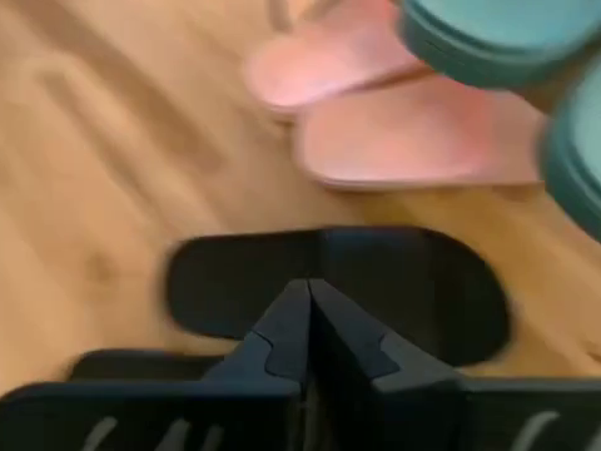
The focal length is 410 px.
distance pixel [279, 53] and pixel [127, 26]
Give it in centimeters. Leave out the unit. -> 17.8
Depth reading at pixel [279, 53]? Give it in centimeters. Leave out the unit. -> 37.8
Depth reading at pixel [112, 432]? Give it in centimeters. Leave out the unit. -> 3.4
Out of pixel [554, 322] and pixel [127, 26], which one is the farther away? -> pixel [127, 26]
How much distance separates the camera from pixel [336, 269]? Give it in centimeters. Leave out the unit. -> 31.0
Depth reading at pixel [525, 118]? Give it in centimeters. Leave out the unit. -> 34.6
